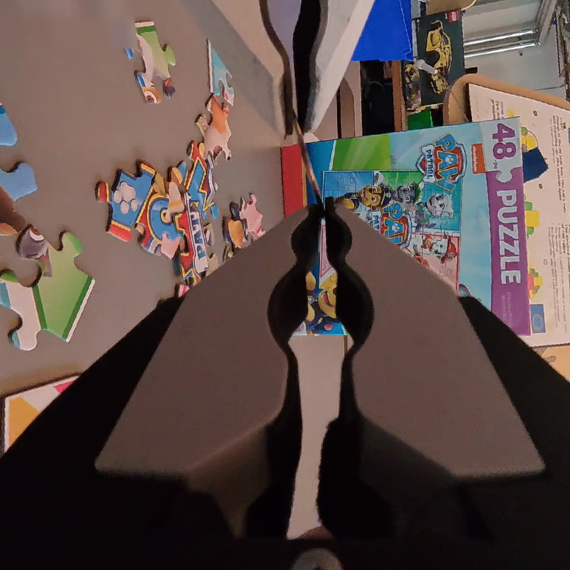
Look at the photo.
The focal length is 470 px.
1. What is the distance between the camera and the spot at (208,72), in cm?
Around 32cm.
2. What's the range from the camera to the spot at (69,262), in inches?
Looks like 8in.
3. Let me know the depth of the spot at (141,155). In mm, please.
Maybe 253mm.
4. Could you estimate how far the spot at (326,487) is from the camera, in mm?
It's roughly 428mm from the lens.
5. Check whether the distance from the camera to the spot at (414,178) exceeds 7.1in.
yes
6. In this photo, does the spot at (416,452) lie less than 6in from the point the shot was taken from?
yes
